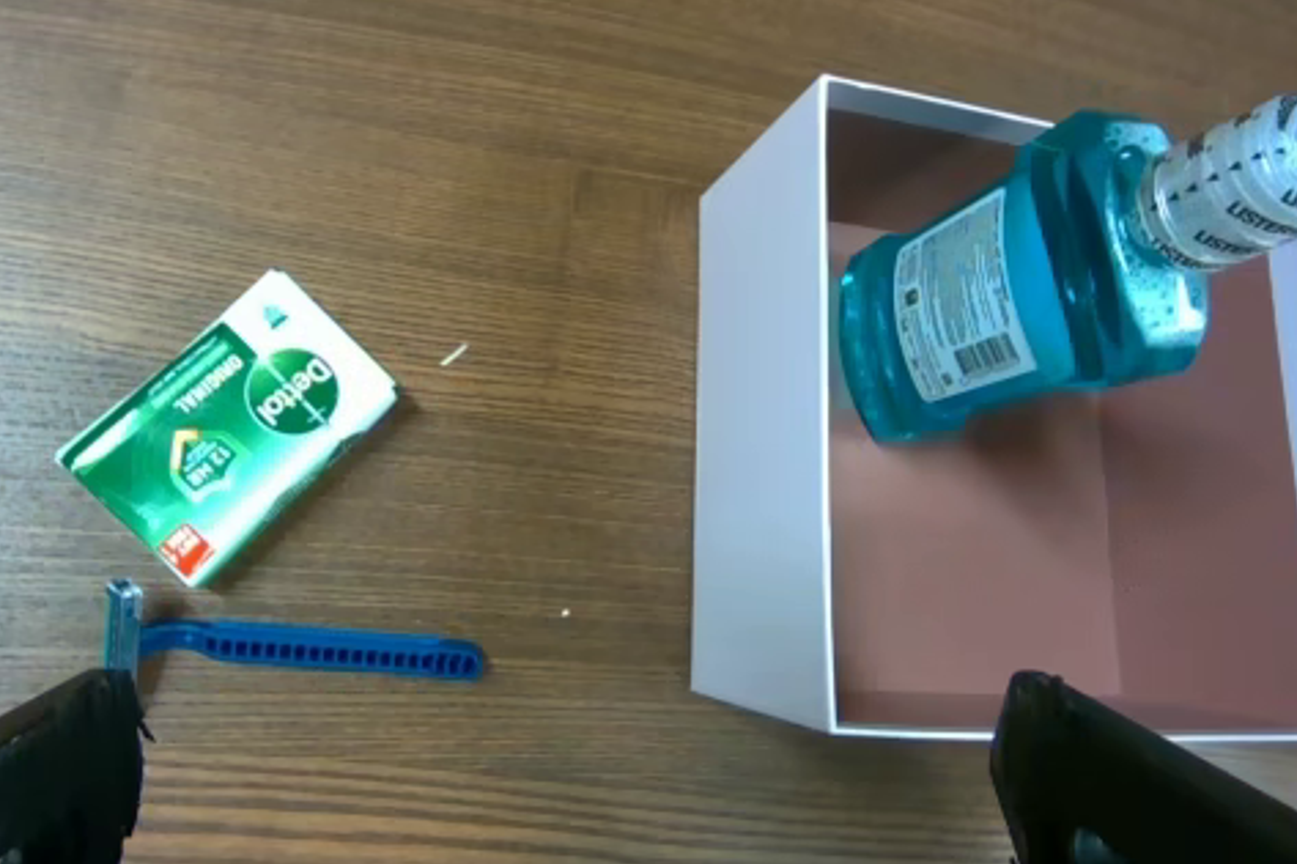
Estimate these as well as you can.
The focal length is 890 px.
* **width of the green soap carton at (220, 440) in scene:** 5.4 cm.
* **max dimension of the green soap carton at (220, 440):** 8.4 cm.
* **Euclidean the green soap carton at (220, 440)–the blue mouthwash bottle at (1037, 300):** 24.2 cm.
* **the blue mouthwash bottle range from camera:** 25.4 cm.
